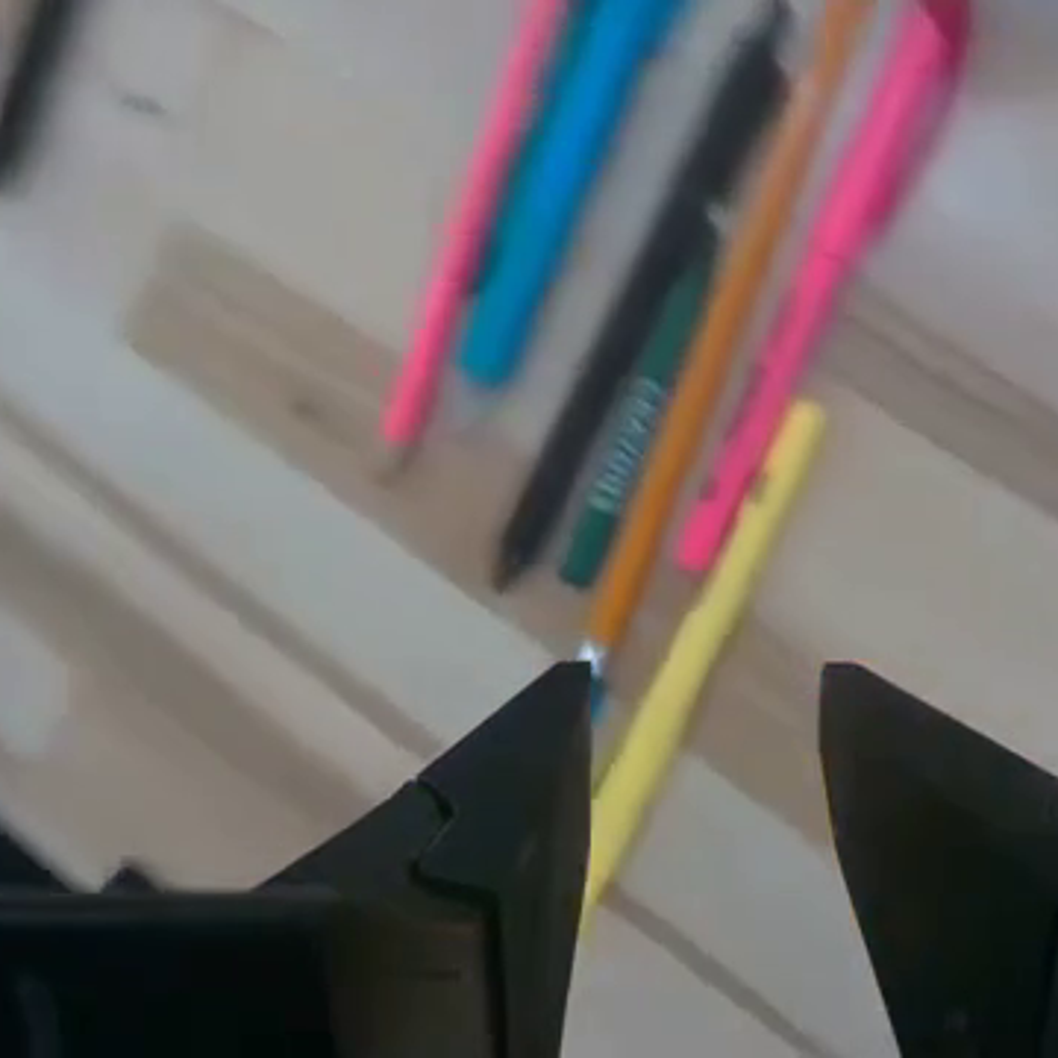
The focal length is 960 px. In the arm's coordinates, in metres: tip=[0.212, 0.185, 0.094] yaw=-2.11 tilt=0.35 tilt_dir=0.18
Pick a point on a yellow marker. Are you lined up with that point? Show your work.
Yellow marker: at (697, 659)
Going straight down, the gripper lands at: (781, 570)
Offset right in the image ≈ -0.019 m
Offset up in the image ≈ -0.022 m
Image right, in the arm's axes = (cos(yaw), sin(yaw)) = (cos(-2.11), sin(-2.11)) = (-0.513, -0.858)
Image up, in the arm's axes = (-sin(yaw), cos(yaw)) = (0.858, -0.513)
Move = offset right × image right + offset up × image up = -0.019 × (-0.513, -0.858) + (-0.022) × (0.858, -0.513) = (-0.009, 0.028) m
New position = tip + move = (0.212, 0.185) + (-0.009, 0.028) = (0.203, 0.213) m
Distance to move = √((-0.009)² + 0.028²) = 0.029 m
Lined up (within 0.02 m)? 0.029 ≥ 0.02, so no
